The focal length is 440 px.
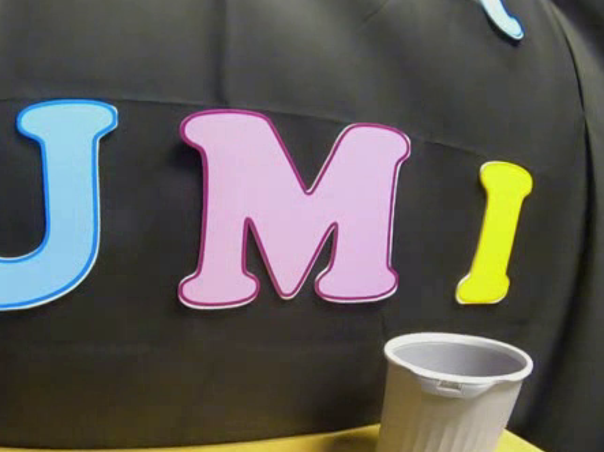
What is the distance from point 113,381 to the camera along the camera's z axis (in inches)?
19.97

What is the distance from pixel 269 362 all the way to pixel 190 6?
22.40 inches

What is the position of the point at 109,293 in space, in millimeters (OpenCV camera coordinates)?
(-236, 93, 494)

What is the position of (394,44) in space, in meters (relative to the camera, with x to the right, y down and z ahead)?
(0.174, -0.327, 0.644)

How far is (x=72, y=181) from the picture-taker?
0.456 metres

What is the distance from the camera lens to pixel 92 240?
0.471 m

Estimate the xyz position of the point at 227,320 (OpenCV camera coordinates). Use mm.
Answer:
(-98, 143, 562)

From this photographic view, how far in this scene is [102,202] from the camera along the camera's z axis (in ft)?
1.567

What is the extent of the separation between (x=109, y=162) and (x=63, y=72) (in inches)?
5.66

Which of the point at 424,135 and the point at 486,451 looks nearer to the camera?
the point at 486,451

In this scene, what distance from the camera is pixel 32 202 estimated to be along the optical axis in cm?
43.5

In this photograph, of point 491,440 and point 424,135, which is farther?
point 424,135

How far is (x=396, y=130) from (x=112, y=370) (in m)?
0.564

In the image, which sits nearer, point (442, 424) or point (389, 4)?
point (442, 424)

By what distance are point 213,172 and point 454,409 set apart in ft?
1.409

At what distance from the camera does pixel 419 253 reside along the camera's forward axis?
0.677 m

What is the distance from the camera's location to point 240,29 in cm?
53.6

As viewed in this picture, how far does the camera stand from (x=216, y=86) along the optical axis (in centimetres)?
52.2

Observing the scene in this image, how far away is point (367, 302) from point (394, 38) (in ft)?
1.544

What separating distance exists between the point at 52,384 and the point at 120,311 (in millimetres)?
157

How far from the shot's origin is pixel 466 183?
0.710 meters
